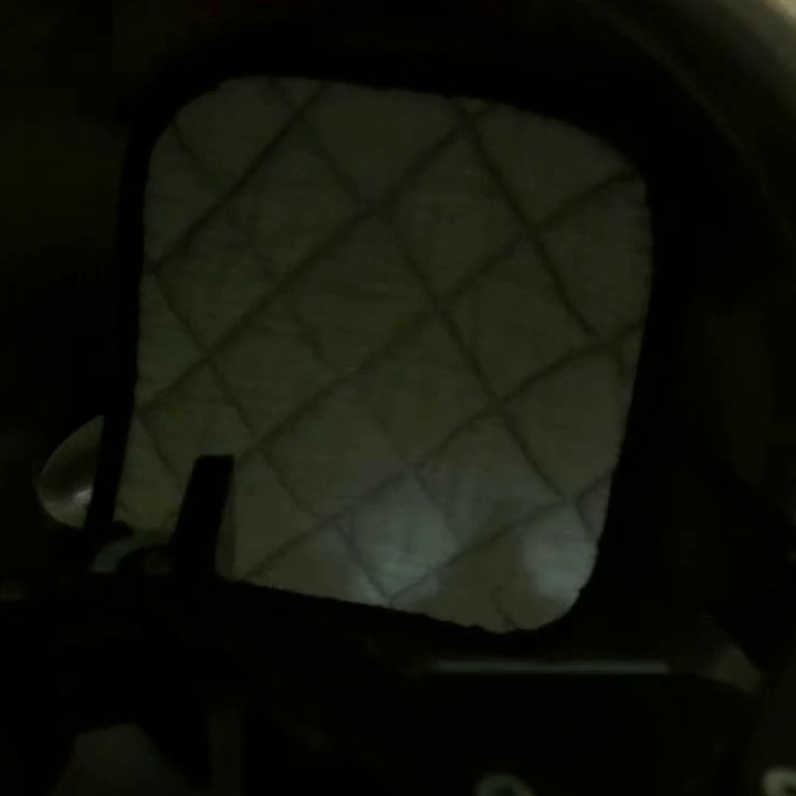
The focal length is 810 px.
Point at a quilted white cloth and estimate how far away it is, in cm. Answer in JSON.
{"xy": [395, 342], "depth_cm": 22.2}
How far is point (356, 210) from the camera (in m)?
0.214
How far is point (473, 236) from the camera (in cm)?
20.7
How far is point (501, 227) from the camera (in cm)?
20.4
